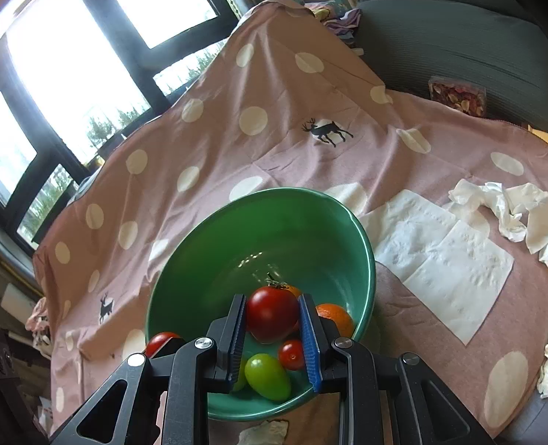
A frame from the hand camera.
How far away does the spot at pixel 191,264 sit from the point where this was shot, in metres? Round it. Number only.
0.24

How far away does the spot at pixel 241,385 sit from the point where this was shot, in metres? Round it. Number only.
0.16

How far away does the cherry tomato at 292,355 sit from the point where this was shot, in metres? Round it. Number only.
0.16

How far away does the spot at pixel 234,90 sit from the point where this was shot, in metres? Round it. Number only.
0.49

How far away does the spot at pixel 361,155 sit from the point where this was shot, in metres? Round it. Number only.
0.35

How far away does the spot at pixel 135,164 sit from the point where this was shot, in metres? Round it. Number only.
0.51

